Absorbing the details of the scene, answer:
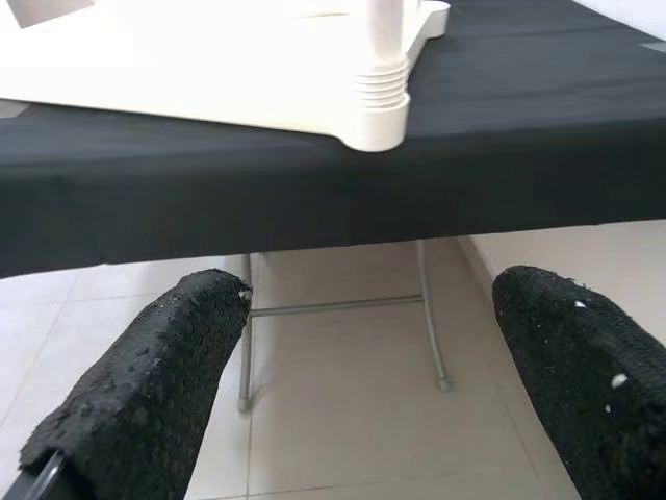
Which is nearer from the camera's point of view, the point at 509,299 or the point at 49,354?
the point at 509,299

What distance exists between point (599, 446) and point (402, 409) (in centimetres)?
83.4

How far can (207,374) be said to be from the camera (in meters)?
0.079

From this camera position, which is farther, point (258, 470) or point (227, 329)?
point (258, 470)

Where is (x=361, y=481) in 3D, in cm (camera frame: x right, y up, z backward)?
(4.7, -43.3, -78.2)

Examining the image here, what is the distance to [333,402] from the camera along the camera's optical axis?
855 millimetres

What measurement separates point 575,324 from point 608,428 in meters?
0.017

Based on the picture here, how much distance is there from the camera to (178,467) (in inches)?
2.65

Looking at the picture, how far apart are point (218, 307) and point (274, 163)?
8.95 inches

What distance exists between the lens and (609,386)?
6.3 centimetres

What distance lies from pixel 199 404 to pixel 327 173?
24.2 centimetres

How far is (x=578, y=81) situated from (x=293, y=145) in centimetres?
28.0

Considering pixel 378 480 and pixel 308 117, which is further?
pixel 378 480

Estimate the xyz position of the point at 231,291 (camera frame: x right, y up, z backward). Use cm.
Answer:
(-2.4, -1.0, -9.5)

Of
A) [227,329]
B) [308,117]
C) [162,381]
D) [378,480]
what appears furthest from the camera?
[378,480]

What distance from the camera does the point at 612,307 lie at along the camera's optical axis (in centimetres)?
7.3

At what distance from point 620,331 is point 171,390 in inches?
2.82

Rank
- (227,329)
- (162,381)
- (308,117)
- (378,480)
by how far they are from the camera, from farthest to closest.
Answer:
1. (378,480)
2. (308,117)
3. (227,329)
4. (162,381)

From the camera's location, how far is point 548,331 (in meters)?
0.079

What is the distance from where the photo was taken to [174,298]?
0.079 meters

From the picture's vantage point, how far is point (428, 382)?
0.871 meters

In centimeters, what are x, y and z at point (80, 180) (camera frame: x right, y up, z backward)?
(-18.0, 4.8, -29.6)

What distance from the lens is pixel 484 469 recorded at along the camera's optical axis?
784 millimetres
